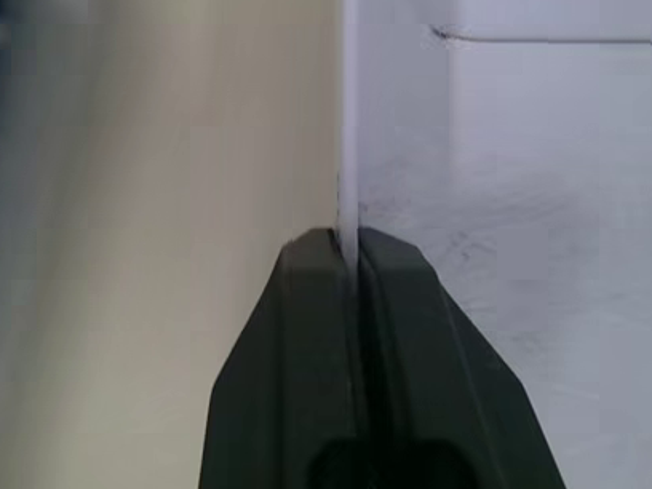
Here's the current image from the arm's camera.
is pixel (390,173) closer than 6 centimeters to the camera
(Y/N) N
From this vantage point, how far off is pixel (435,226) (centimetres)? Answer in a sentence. I'd estimate 11.0 centimeters.
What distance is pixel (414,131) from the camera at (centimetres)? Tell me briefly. Approximately 11.1 centimeters.
